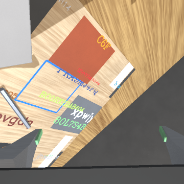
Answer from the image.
Q1. Can you estimate how far point (79, 100) is from point (151, 146) in centimetres?
A1. About 29.5 cm.

Q2. Can you estimate how far point (116, 111) is from point (159, 21) in centimetres?
A2. About 16.9 cm.

Q3. Can you estimate how far point (73, 127) is from point (110, 58) in centimetres?
A3. About 12.3 cm.

Q4. Give me the difference in range between point (116, 111) and point (79, 100), the first being farther. Report lengths in centimetres.
A4. About 8.8 cm.

Q5. Find the distance between point (110, 58) and the camera. Report lengths in centimetres.
A5. About 24.2 cm.

Q6. From this vantage point, how far off is point (159, 21) in centimetres?
A6. About 25.6 cm.

Q7. depth of point (73, 127)
Report lengths in centimetres.
A7. About 29.2 cm.

